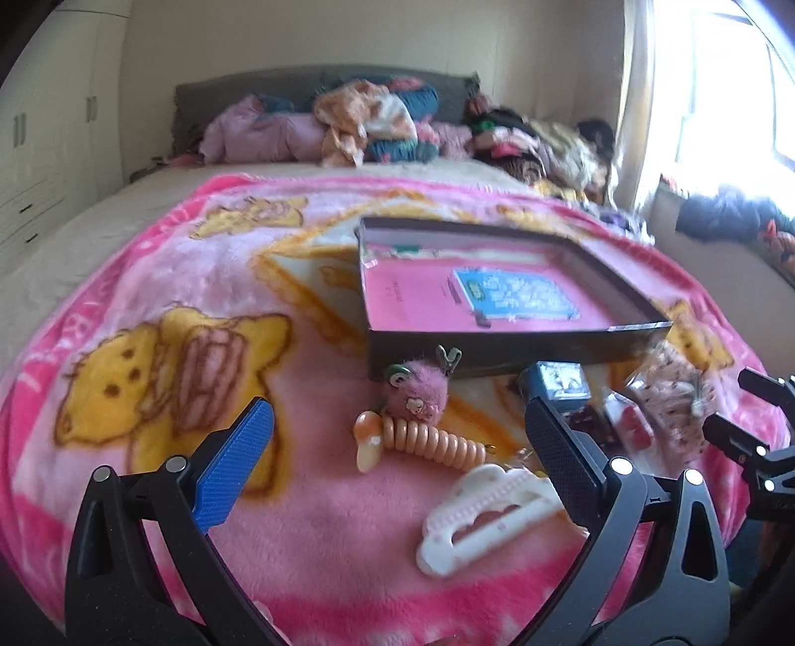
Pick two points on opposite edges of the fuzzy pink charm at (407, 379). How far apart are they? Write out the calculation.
Physical size ≈ 3.4 cm
Edge pixels: (385, 375), (447, 387)
Apparent size = √((447 − 385)² + (387 − 375)²) = 63 px
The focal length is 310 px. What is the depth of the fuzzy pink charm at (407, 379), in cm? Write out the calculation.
Distance from the camera = focal length × physical size ÷ apparent size = 310 × 3.4 ÷ 63 = 16.7 cm
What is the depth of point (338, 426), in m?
0.163
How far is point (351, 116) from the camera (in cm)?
98.7
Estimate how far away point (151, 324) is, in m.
0.206
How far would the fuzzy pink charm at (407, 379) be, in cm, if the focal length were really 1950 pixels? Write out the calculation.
Distance from the camera = focal length × physical size ÷ apparent size = 1950 × 3.4 ÷ 63 = 105.2 cm
